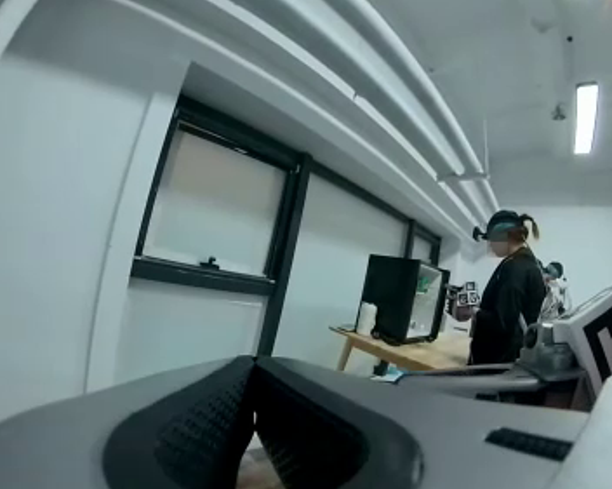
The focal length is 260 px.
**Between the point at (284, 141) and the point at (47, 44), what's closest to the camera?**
The point at (47, 44)

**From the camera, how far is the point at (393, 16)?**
About 6.0 feet

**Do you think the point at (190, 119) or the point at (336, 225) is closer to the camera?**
The point at (190, 119)

